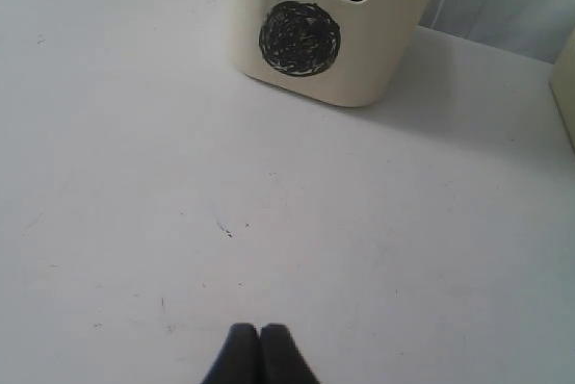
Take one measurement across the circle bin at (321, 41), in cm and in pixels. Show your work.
True size ≈ 15.1 cm
Edge pixels: (229, 52), (402, 52)
Apparent size = 402 − 229 = 173 px
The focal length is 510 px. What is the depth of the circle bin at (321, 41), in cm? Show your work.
Distance from the camera = focal length × true size ÷ apparent size = 510 × 15.1 ÷ 173 = 44.5 cm
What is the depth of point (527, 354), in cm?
30.5
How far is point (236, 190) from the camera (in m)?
0.356
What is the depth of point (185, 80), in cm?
44.9
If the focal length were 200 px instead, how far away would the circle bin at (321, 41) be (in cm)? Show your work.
Distance from the camera = focal length × true size ÷ apparent size = 200 × 15.1 ÷ 173 = 17.5 cm
